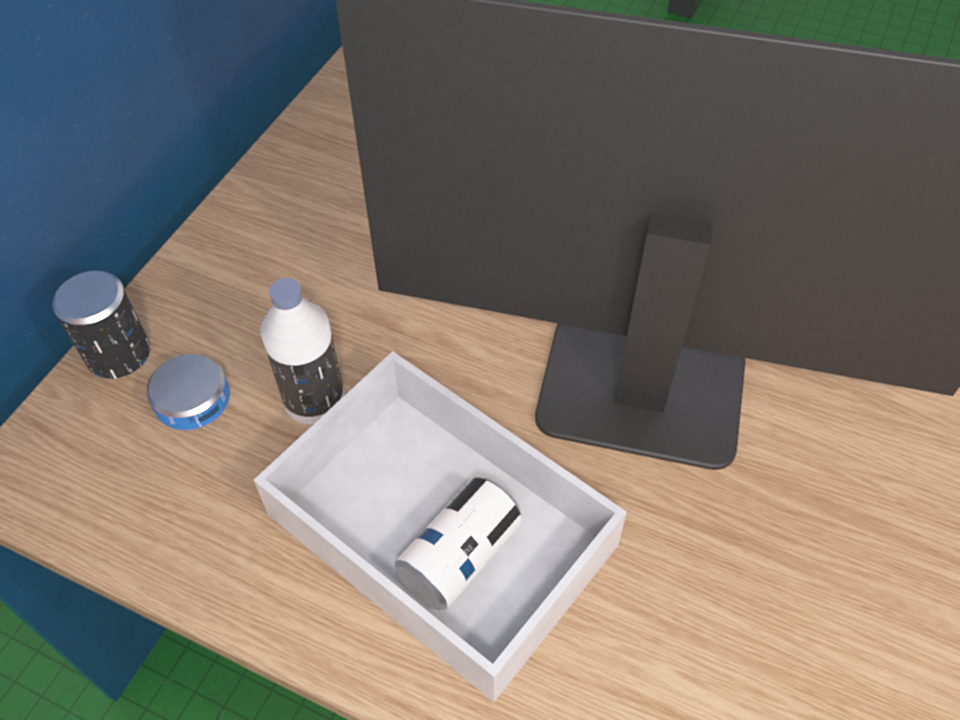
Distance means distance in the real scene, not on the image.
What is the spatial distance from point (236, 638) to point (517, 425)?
0.36 meters

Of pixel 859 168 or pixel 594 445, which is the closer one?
pixel 859 168

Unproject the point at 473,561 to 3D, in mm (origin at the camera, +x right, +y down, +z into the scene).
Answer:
(-6, 190, 889)

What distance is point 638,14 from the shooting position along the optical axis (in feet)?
9.02

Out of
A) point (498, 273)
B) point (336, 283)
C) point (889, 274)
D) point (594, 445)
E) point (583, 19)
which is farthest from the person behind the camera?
point (336, 283)

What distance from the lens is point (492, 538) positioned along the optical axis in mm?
901

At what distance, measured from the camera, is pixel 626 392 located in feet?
3.35

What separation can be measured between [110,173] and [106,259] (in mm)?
113

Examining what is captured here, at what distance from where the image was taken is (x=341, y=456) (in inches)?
39.90

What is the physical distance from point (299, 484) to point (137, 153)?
496mm

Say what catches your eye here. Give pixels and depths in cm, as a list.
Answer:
- monitor (662, 204): 82.8 cm
- bottle (301, 353): 93.6 cm

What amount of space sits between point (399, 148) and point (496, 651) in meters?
0.47

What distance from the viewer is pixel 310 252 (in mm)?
1190

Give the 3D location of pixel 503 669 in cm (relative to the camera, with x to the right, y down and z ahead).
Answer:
(2.0, 26.9, 81.9)

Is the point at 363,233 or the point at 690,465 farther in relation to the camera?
the point at 363,233

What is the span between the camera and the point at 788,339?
930mm

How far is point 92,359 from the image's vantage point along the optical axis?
3.425 ft

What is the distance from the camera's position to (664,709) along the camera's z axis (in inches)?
33.84
